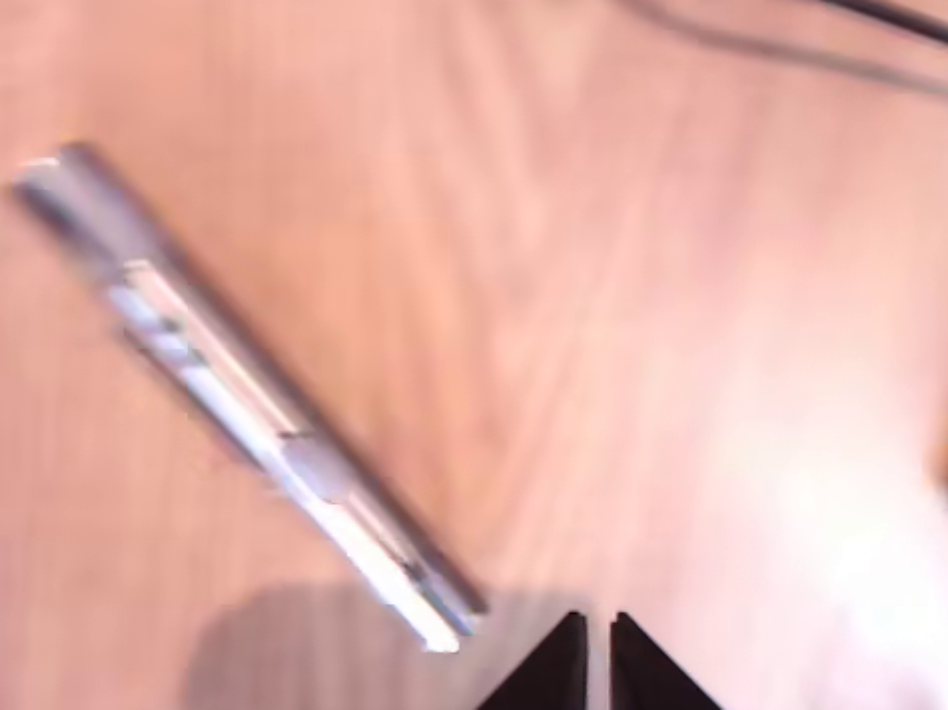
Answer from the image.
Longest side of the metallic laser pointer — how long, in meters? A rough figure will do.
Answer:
0.12 m
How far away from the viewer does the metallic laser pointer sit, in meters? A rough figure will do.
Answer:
0.16 m
